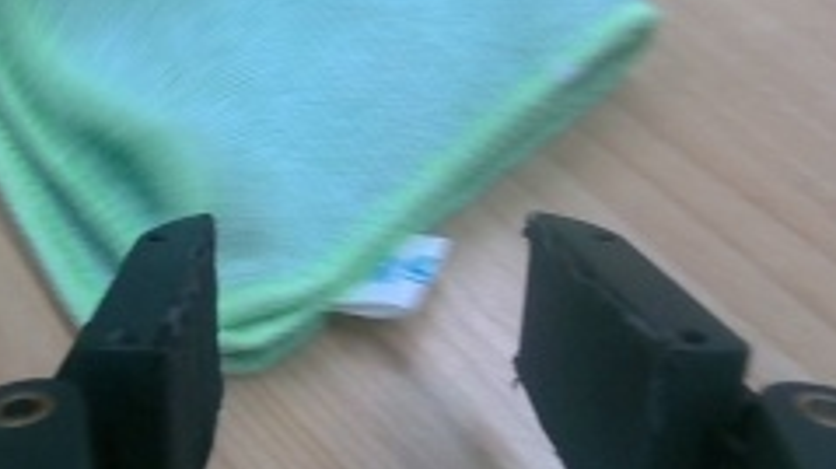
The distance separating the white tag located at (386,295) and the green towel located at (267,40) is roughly 2.7 in.
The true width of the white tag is 0.4 in.
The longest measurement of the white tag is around 0.9 in.
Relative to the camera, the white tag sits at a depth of 5.8 in.
